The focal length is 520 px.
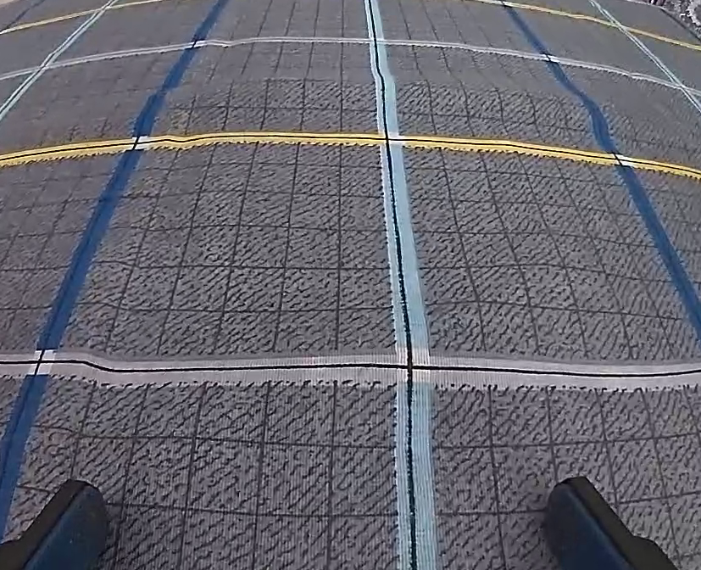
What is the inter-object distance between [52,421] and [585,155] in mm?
217

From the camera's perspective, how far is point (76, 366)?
127mm

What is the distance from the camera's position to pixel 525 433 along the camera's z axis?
0.120 m

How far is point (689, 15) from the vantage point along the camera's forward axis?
0.563 meters

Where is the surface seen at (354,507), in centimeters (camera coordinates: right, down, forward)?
(0.1, 4.8, 10.6)

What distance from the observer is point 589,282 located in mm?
153

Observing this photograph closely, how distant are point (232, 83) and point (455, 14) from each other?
0.563 ft

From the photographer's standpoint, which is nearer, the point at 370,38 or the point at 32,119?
the point at 32,119

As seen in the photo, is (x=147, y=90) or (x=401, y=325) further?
(x=147, y=90)

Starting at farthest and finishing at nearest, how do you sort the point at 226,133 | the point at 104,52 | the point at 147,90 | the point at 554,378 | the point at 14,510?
the point at 104,52
the point at 147,90
the point at 226,133
the point at 554,378
the point at 14,510

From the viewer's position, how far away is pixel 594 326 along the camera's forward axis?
5.57 inches

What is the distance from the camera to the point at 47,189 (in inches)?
7.11

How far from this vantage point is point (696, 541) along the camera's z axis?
0.320 ft

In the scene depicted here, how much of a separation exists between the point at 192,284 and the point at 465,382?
82 millimetres

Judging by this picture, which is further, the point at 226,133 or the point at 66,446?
the point at 226,133

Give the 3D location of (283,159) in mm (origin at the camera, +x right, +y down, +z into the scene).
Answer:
(-24, -47, 189)

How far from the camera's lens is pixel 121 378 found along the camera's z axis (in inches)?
4.95

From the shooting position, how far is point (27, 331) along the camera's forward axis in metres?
0.135

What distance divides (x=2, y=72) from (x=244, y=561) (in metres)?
0.338

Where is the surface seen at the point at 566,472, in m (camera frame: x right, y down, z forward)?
(0.053, 0.044, 0.113)

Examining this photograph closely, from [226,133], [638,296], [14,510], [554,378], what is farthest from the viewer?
[226,133]

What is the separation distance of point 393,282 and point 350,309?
16mm

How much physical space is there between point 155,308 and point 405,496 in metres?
0.086
